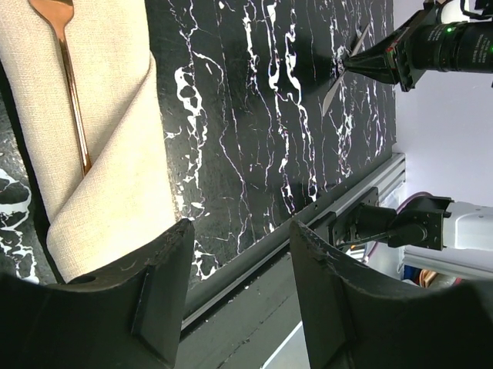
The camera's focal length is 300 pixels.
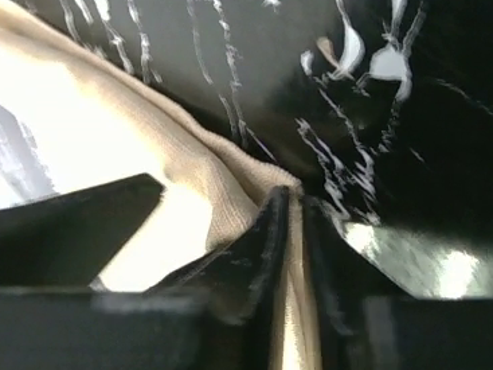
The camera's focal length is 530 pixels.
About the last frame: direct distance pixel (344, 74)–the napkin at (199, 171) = 2.9 inches.
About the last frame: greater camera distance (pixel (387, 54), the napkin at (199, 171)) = The napkin at (199, 171).
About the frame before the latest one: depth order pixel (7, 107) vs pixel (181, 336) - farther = Pixel (181, 336).
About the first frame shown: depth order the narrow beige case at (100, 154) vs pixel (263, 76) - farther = Pixel (263, 76).
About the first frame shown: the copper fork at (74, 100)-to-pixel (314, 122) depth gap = 9.7 inches.
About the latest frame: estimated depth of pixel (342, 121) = 4.8 inches.
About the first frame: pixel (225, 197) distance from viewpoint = 12.5 inches.
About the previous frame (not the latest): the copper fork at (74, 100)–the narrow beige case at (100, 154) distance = 1.4 inches.
